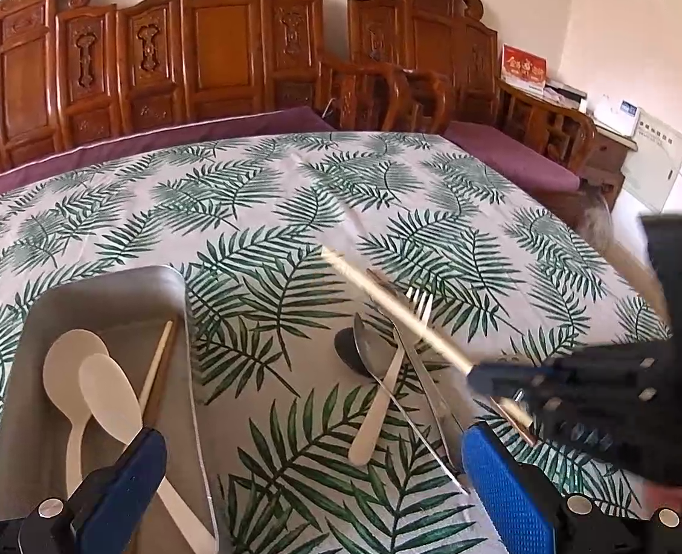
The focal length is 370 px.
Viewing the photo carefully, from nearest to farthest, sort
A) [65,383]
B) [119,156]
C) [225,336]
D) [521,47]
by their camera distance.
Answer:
[65,383] → [225,336] → [119,156] → [521,47]

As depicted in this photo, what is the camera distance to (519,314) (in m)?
0.319

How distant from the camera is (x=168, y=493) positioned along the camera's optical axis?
0.156 metres

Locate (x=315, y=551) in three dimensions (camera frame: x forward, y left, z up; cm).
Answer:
(15.2, 1.1, -13.9)

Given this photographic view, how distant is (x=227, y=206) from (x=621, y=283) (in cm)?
51.7

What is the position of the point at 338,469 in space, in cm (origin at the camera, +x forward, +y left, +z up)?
(19.3, 0.0, -10.9)

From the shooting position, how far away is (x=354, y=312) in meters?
0.295

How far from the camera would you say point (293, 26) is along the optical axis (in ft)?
3.482

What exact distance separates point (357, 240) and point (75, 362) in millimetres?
280

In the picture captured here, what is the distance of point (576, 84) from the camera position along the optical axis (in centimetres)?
148.4

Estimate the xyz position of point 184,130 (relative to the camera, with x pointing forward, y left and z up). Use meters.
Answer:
(0.988, 0.457, 0.453)

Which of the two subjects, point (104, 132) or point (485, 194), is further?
point (104, 132)

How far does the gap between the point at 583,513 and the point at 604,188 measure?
6.047 ft

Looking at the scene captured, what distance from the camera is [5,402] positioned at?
13.4 centimetres

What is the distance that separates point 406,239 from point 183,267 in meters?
0.227

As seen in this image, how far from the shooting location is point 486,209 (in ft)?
1.588

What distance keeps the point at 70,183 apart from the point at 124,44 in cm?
78.9

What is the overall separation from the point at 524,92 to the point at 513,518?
163.5cm

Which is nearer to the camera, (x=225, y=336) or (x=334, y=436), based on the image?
(x=334, y=436)

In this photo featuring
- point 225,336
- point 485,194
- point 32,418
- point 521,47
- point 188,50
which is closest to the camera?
point 32,418

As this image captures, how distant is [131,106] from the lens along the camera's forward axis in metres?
0.981

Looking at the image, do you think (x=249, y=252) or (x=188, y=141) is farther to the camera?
(x=188, y=141)

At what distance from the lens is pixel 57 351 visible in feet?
0.637
